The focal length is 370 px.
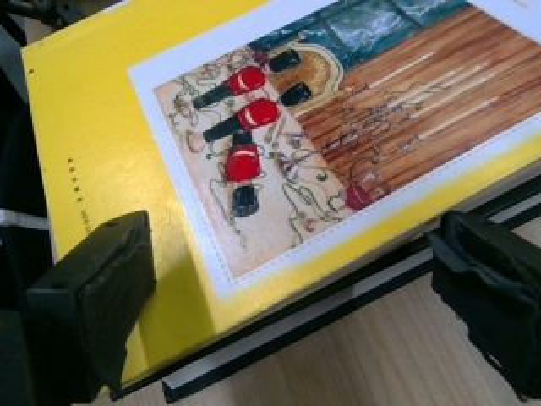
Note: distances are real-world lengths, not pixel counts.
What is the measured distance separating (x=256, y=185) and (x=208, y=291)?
0.107ft

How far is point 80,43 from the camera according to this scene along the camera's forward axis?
0.491 ft

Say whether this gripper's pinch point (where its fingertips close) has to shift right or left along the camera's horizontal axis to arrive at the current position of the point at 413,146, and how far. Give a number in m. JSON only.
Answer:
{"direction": "right", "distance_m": 0.032}

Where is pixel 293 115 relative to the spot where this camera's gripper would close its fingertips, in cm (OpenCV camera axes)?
(0.1, -3.4, 0.4)

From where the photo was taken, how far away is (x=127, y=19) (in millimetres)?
152

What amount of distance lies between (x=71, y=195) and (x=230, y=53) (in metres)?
0.07

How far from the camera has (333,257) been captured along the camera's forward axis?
9.1 centimetres

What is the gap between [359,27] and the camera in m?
0.13

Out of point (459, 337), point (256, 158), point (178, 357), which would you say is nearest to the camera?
point (178, 357)

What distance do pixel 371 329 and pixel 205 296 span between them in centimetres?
7.2

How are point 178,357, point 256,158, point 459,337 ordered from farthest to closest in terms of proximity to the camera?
point 459,337
point 256,158
point 178,357

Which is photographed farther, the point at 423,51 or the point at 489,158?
the point at 423,51

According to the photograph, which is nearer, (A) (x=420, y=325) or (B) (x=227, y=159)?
(B) (x=227, y=159)

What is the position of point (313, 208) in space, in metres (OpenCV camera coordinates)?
(0.011, 0.002, 0.099)

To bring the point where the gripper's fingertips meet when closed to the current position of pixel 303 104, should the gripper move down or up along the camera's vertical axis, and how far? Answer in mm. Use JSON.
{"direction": "up", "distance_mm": 38}

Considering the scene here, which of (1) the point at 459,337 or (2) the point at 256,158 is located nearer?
(2) the point at 256,158

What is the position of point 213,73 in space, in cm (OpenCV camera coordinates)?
(-2.0, -4.6, 13.1)

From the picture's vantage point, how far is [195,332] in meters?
0.09

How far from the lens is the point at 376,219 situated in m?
0.09

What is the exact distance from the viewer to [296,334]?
5.48 inches

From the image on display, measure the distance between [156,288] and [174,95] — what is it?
0.235 feet

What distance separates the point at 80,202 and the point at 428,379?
5.18 inches

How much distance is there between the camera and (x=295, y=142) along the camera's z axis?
0.365ft

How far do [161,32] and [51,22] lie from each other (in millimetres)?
92

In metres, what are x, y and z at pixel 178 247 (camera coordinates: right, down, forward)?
(-0.026, 0.013, 0.103)

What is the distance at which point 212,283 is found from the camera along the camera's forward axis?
0.10 meters

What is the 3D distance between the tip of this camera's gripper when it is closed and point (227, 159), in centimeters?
2.8
